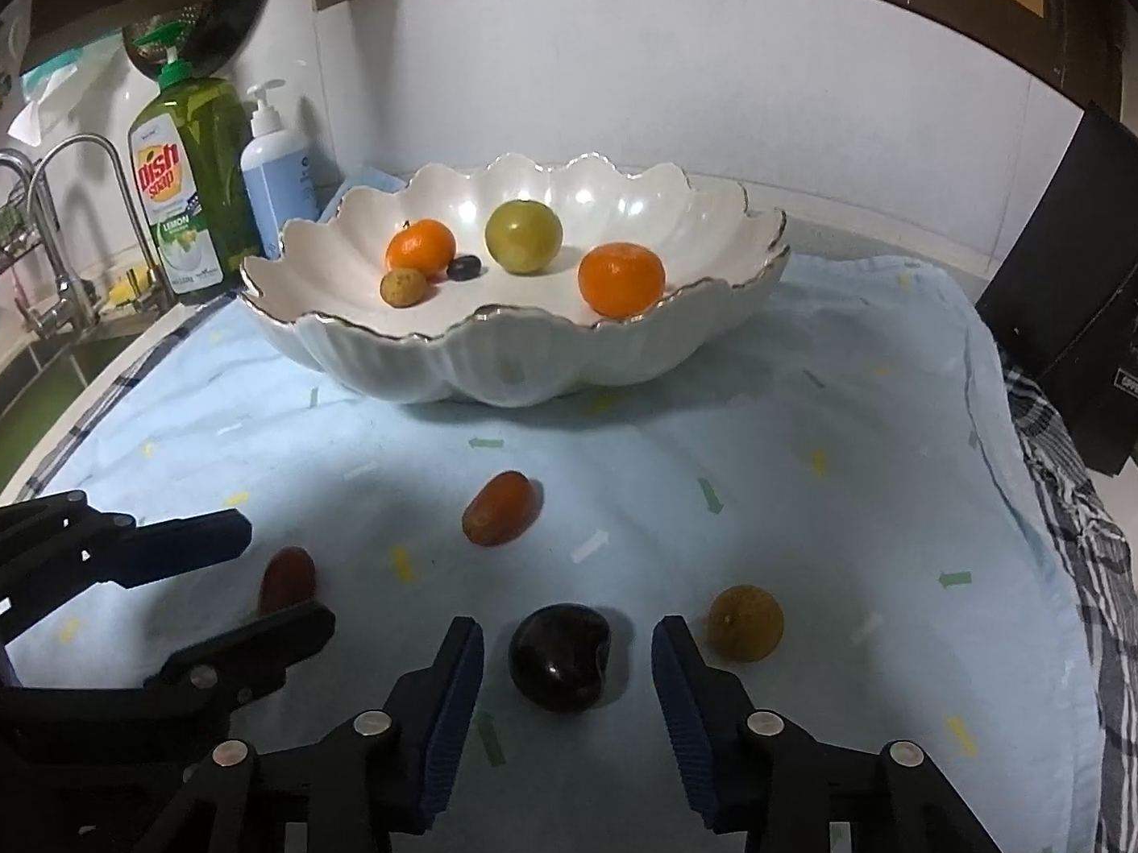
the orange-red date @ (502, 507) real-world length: 1 inch
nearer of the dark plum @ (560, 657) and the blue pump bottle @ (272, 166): the dark plum
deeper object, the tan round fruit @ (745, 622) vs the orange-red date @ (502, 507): the orange-red date
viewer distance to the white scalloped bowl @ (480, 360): 6 inches
